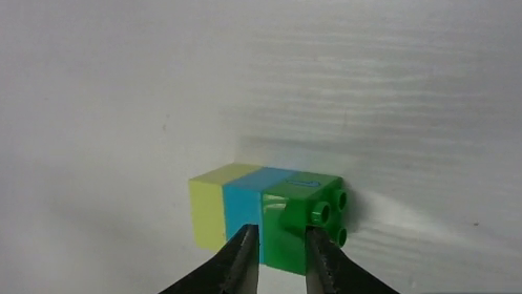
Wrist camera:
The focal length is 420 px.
Operator: Which object has the smaller distance to the gripper's fingertips, the green brick at (295, 205) or the yellow-green brick at (206, 188)?
Robot: green brick
Operator: What camera-frame translation would place the cyan lego at (244, 210) exactly where the green brick at (295, 205) is (left/right, up/down, forward/back)? (Unit: cm) A rough figure will do.
Robot: 2 right, 0 up and 1 back
